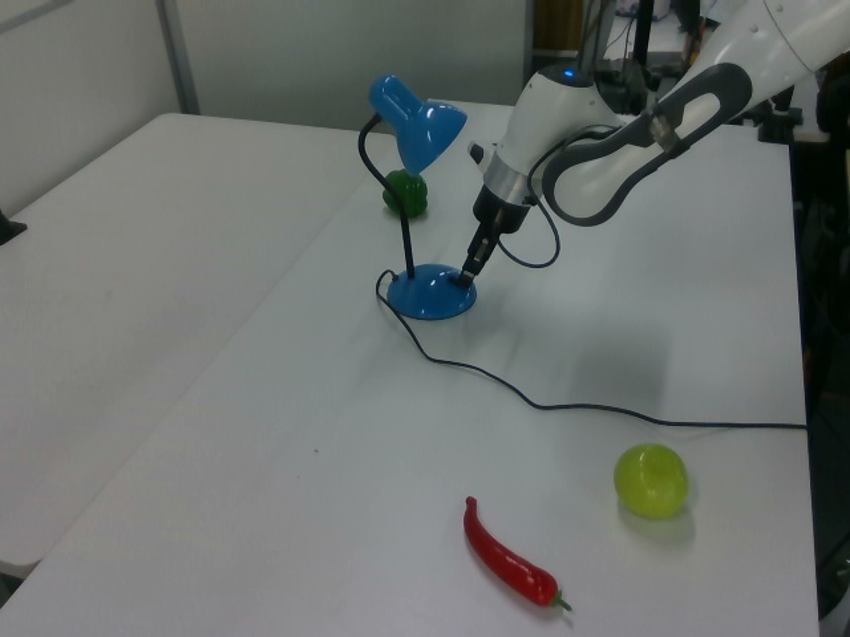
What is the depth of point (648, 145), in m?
0.92
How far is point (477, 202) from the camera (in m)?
1.14
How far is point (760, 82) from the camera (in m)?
0.88
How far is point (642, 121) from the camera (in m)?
0.91
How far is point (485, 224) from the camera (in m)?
1.13
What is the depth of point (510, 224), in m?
1.13
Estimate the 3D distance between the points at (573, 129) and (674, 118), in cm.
15.9
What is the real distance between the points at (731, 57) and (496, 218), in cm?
36.6
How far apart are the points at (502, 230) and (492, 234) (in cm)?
1.6
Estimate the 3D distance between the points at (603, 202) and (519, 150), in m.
0.15
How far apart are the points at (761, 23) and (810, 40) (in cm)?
5.3
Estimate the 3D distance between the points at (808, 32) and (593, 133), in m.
0.26
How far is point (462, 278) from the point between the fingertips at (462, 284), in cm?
2.5
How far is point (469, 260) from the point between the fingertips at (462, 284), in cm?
10.4
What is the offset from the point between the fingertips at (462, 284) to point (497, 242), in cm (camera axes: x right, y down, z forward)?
4.6, -5.8, -7.9
